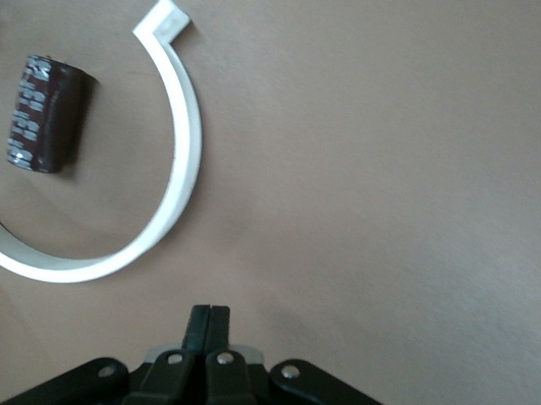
Not the length, the width: how wide is the brown electrolytic capacitor at (48, 114), in centimeters? Tell me briefly.

Best guess: 3.6 cm.

Find the real distance, not the image one, between the brown electrolytic capacitor at (48, 114) and the white C-shaped clamp at (181, 149). I need it in centimeters. Tell me briefly.

About 7.6 cm, straight-line.

How long is the brown electrolytic capacitor at (48, 114) physically, in centimeters? Tell me briefly.

My estimate is 6.0 cm.

